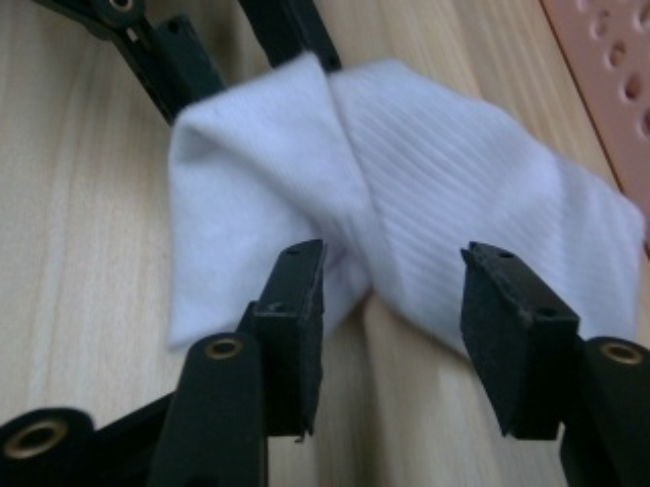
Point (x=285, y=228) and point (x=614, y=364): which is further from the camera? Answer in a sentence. Of point (x=285, y=228) and point (x=614, y=364), the one with the larger depth is point (x=285, y=228).
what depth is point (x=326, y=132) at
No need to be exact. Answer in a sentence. Relative to the camera, point (x=326, y=132) sits at a depth of 9 centimeters.
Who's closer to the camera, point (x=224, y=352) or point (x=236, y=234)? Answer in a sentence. Checking point (x=224, y=352) against point (x=236, y=234), the one with less depth is point (x=224, y=352).
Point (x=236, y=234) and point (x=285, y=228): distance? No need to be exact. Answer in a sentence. Measured in 3D, the distance from point (x=236, y=234) to point (x=285, y=228) is 1 centimeter.
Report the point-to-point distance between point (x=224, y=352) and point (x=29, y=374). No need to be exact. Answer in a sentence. Point (x=224, y=352) and point (x=29, y=374) are 7 centimeters apart.
